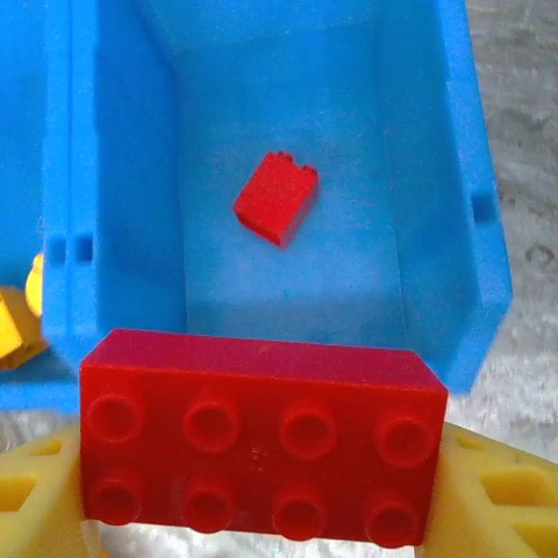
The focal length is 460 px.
Judged by distance to the camera, the small red brick at (276, 198) versus the red eight-stud brick at (260, 436) is farther.
The vertical direction in the picture that takes the red eight-stud brick at (260, 436) to the small red brick at (276, 198) is up.
